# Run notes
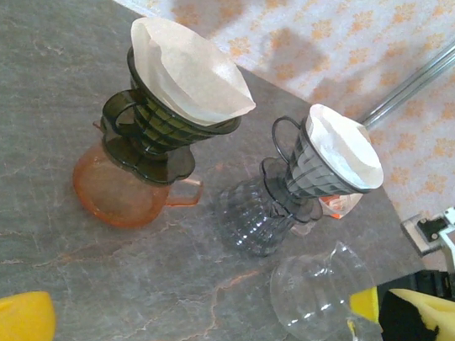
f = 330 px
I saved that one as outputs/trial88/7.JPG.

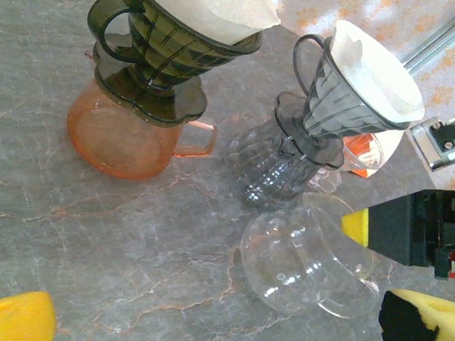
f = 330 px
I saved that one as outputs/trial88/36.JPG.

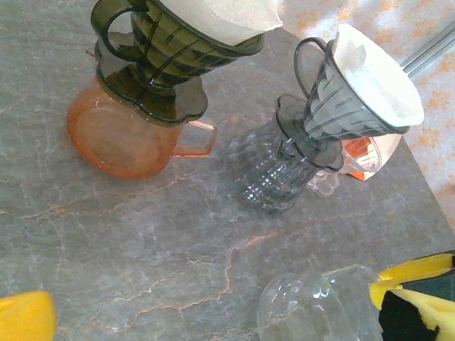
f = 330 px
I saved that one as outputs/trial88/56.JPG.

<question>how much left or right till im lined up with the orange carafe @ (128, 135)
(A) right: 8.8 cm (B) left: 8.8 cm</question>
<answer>(B) left: 8.8 cm</answer>
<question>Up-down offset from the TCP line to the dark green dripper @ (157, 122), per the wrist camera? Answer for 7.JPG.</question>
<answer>up: 0.5 cm</answer>
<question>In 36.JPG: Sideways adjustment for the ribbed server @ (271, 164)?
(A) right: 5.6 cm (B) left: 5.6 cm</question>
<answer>(A) right: 5.6 cm</answer>
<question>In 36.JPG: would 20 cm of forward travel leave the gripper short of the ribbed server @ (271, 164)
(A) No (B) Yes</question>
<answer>(B) Yes</answer>
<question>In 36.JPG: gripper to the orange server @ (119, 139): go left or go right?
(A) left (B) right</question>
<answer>(A) left</answer>
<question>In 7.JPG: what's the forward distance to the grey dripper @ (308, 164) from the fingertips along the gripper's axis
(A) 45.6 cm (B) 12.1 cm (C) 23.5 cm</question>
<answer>(C) 23.5 cm</answer>
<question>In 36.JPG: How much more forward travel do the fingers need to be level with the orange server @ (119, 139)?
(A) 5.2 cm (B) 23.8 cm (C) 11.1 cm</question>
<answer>(B) 23.8 cm</answer>
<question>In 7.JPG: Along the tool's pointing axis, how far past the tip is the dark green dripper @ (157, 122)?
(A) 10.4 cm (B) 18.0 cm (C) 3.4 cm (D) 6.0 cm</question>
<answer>(B) 18.0 cm</answer>
